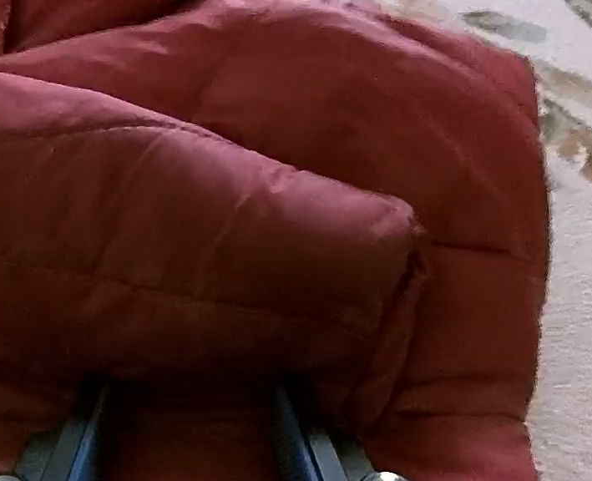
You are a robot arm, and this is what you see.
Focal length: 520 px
pixel (517, 285) range from camera ... 118 mm
pixel (425, 19) range from camera ... 270 mm
pixel (47, 477) range from camera ... 72 mm
pixel (75, 380) range from camera ... 105 mm
pixel (467, 429) range from camera ... 108 mm
